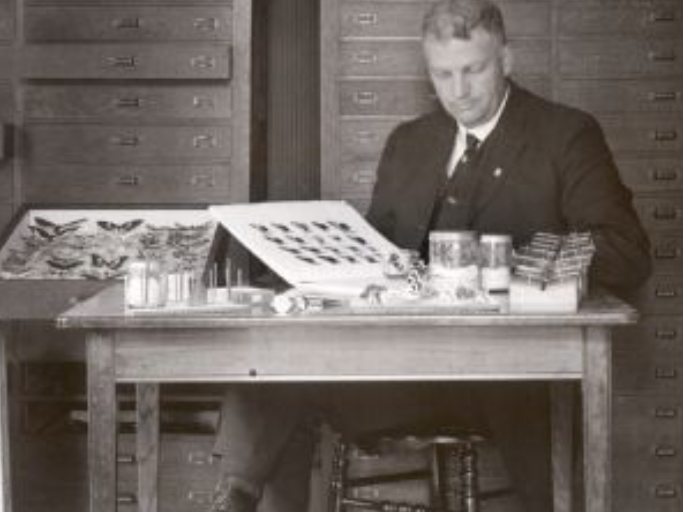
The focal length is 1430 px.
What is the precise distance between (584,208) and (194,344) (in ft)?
3.99

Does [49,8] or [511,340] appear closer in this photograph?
[511,340]

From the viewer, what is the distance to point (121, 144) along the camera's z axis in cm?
486

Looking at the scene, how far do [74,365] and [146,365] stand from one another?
1892 mm

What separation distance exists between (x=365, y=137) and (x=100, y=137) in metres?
0.90

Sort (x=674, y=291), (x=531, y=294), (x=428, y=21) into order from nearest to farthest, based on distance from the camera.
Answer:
(x=531, y=294)
(x=428, y=21)
(x=674, y=291)

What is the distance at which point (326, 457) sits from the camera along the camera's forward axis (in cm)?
490

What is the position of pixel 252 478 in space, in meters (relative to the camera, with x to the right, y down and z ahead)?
(-0.22, 0.56, 3.67)

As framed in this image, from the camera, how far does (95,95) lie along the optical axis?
4.87 meters

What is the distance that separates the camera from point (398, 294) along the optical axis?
3137 millimetres

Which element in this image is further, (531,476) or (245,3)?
(245,3)

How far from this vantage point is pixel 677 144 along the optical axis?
4777 mm

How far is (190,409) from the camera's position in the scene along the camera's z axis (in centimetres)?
484

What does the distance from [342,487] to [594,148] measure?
47.8 inches

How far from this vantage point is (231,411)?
3.68m

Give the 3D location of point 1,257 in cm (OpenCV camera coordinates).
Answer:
(-106, 0, 450)

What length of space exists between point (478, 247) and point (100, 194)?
2024mm

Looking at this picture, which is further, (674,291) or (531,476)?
(674,291)

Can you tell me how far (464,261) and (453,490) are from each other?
5.92 ft

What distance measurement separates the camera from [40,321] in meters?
4.88

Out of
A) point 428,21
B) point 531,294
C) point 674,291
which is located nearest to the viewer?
point 531,294

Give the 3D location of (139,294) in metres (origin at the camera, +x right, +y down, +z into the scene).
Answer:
(-0.44, 0.08, 3.12)

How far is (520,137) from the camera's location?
3.97 m
